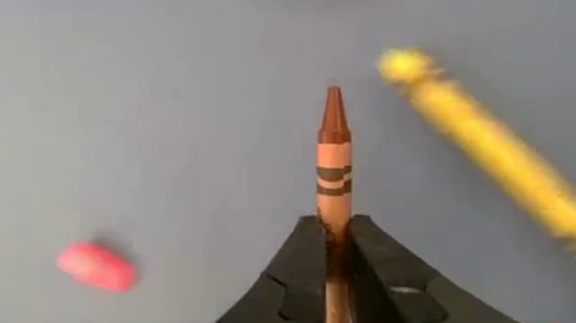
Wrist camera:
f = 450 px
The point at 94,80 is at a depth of 6.8 inches.
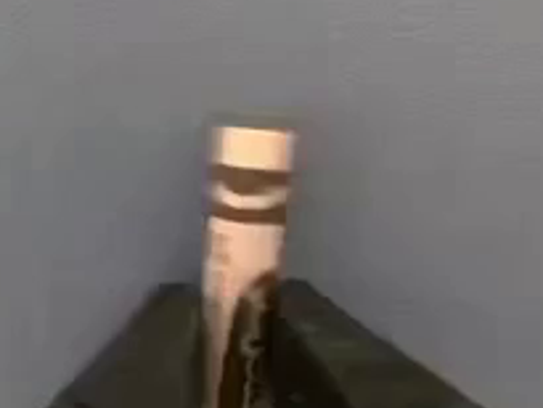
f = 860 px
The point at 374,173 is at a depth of 4.5 inches.
